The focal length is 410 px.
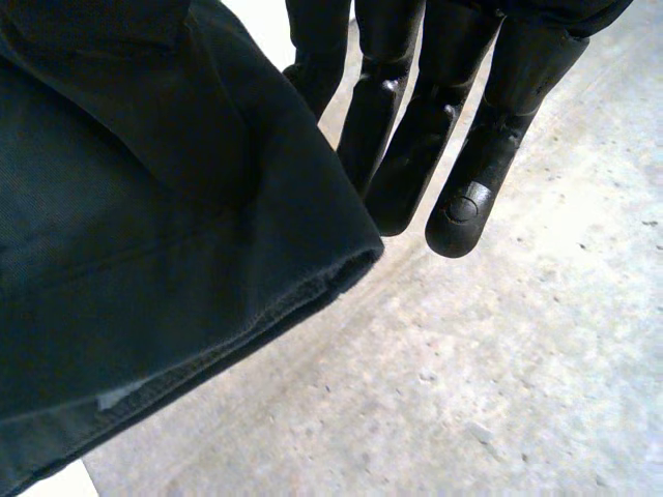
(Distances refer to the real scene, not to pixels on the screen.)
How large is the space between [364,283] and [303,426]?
0.920ft

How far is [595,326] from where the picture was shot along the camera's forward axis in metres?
0.701

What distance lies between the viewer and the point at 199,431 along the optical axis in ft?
2.405

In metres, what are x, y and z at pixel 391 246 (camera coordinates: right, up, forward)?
(0.125, -0.004, 0.811)

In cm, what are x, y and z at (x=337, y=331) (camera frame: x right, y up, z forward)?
(1.8, -16.2, 76.5)

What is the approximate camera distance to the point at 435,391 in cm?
70.1

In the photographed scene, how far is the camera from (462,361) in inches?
28.05

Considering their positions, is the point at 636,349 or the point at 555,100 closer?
the point at 636,349

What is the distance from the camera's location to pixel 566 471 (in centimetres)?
63.0

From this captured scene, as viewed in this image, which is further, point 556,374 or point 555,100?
point 555,100

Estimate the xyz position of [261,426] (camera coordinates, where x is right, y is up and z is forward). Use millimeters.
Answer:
(-118, -321, 722)

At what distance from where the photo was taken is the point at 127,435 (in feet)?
2.448

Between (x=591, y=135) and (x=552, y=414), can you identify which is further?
(x=591, y=135)

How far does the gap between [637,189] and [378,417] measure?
0.650 m

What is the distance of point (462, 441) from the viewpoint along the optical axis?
66.6cm

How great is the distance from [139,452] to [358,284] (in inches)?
19.95

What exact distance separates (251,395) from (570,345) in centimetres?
56.8

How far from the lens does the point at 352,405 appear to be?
0.712 metres

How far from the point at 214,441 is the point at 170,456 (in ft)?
0.279

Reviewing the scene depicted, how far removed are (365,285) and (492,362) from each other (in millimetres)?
263

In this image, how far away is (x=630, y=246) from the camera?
73.9 cm
